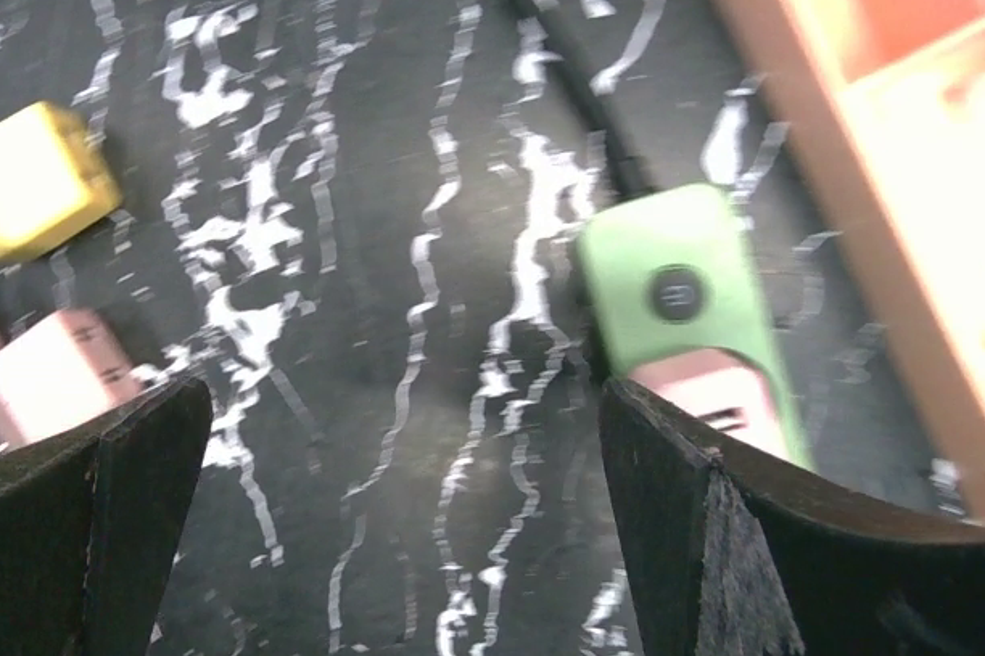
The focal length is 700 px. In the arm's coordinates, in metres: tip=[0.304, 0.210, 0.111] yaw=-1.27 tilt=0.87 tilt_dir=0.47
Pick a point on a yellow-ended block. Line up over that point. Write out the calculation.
Yellow-ended block: at (29, 187)
Spot straight below the gripper: (463, 355)
Gap right in the image ≈ -0.145 m
Gap up in the image ≈ 0.059 m
Image right, in the arm's axes = (cos(yaw), sin(yaw)) = (cos(-1.27), sin(-1.27)) = (0.296, -0.955)
Image up, in the arm's axes = (-sin(yaw), cos(yaw)) = (0.955, 0.296)
Move = gap right * image right + gap up * image up = -0.145 * (0.296, -0.955) + 0.059 * (0.955, 0.296) = (0.013, 0.156) m
Goal = tip + move = (0.304, 0.210) + (0.013, 0.156) = (0.317, 0.366) m
Distance to move = sqrt(0.013^2 + 0.156^2) = 0.157 m
Lined up already (within 0.02 m)? 0.157 >= 0.02, so no
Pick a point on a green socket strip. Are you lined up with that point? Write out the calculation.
Green socket strip: at (663, 259)
Spot straight below the gripper: (463, 355)
Gap right in the image ≈ 0.064 m
Gap up in the image ≈ 0.030 m
Image right, in the arm's axes = (cos(yaw), sin(yaw)) = (cos(-1.27), sin(-1.27)) = (0.296, -0.955)
Image up, in the arm's axes = (-sin(yaw), cos(yaw)) = (0.955, 0.296)
Move = gap right * image right + gap up * image up = 0.064 * (0.296, -0.955) + 0.030 * (0.955, 0.296) = (0.048, -0.052) m
Goal = tip + move = (0.304, 0.210) + (0.048, -0.052) = (0.352, 0.158) m
Distance to move = sqrt(0.048^2 + (-0.052)^2) = 0.071 m
Lined up (within 0.02 m)? 0.071 >= 0.02, so no
